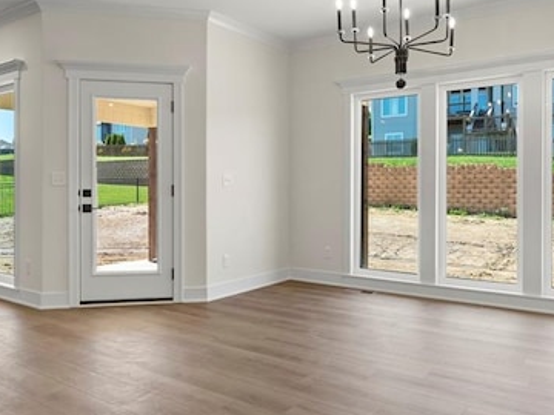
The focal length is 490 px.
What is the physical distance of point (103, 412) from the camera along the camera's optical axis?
2694 mm

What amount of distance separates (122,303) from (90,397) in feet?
7.44

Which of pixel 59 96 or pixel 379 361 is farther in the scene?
pixel 59 96

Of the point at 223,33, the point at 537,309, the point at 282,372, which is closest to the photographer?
the point at 282,372

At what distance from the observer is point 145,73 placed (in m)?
5.04

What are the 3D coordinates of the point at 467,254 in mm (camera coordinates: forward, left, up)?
(4978, -1984, -487)

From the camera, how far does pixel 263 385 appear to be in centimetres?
298

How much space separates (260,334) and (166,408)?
1.36 metres

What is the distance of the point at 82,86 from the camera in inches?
196

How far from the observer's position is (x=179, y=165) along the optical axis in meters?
5.13

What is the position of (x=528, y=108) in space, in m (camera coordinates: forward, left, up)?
(4.46, -2.41, 0.95)

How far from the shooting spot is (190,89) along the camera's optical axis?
5.11 m

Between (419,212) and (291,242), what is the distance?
1.76 metres

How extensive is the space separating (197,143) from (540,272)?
3597mm

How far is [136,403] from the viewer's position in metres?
2.79

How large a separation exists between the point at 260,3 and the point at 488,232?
323 centimetres

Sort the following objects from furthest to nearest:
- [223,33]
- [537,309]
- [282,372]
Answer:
[223,33], [537,309], [282,372]

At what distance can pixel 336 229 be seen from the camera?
5837 millimetres

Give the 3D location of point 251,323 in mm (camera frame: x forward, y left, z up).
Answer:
(4315, 203, -994)

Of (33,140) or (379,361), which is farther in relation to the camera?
(33,140)

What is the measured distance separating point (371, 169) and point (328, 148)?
587 millimetres

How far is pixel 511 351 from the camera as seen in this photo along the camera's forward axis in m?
3.40

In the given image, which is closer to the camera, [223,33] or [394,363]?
[394,363]
